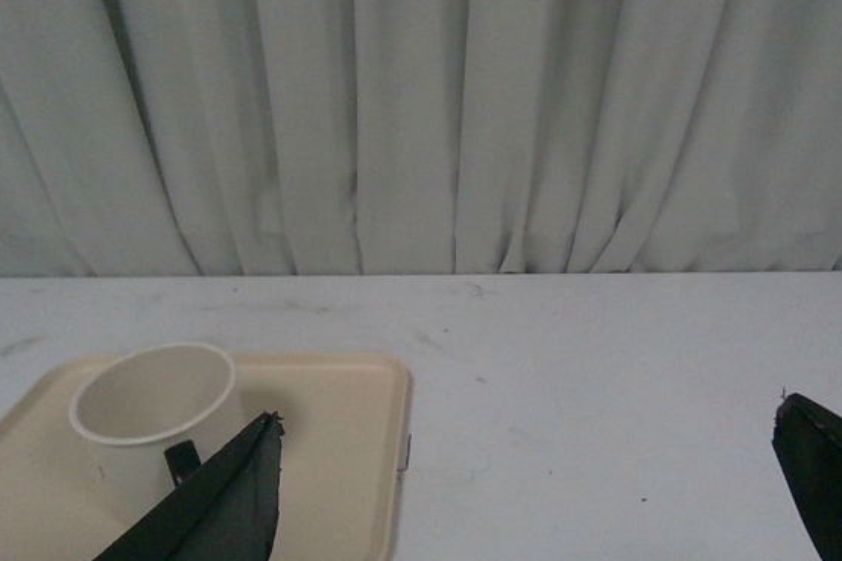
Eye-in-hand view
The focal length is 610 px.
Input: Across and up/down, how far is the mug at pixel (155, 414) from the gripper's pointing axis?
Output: left 224 mm, down 229 mm
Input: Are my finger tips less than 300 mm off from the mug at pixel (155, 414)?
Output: no
